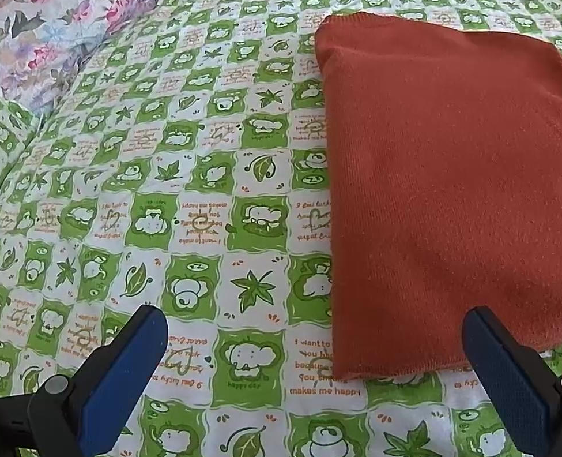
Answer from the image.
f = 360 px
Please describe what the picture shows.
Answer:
The picture shows a folded rust-red knitted item lying on a green-and-white checked cloth printed with leaves and cartoon animals, with the two blue-padded fingers of a gripper in the foreground.
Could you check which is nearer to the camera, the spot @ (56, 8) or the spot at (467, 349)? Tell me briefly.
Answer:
The spot at (467, 349).
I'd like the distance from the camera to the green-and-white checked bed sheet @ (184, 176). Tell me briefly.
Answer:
Close to 280 mm.
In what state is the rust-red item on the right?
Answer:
Folded and lying flat
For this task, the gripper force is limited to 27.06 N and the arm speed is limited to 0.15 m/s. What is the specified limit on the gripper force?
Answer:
The gripper force is limited to 27.06 N.
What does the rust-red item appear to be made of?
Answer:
It appears to be made of a soft knitted fabric.
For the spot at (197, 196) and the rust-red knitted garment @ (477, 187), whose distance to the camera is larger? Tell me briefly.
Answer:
The spot at (197, 196) is the more distant one.
